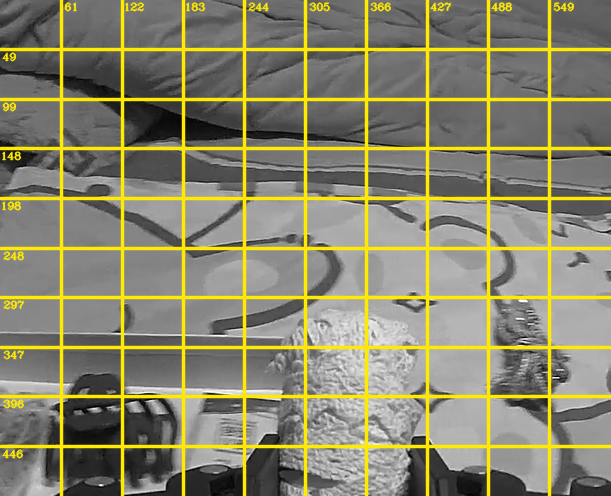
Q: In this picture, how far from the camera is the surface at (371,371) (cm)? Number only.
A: 14.3
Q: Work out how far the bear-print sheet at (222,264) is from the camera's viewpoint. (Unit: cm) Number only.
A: 47.2
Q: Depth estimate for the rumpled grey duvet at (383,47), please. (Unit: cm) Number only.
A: 74.8
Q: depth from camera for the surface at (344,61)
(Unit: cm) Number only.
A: 70.5
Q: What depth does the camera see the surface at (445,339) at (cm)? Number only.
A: 41.2
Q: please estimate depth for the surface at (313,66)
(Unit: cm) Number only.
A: 69.0
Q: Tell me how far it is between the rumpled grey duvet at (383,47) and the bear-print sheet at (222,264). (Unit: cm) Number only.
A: 46.4
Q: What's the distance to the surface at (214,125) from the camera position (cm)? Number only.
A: 73.5
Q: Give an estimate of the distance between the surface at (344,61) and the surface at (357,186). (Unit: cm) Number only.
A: 24.0
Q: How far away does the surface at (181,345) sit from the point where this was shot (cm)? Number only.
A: 34.4
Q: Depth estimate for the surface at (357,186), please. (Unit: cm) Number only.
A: 56.9
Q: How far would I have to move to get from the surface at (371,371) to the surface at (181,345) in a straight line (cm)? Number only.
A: 22.8
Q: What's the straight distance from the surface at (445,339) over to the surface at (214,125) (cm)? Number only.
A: 47.8
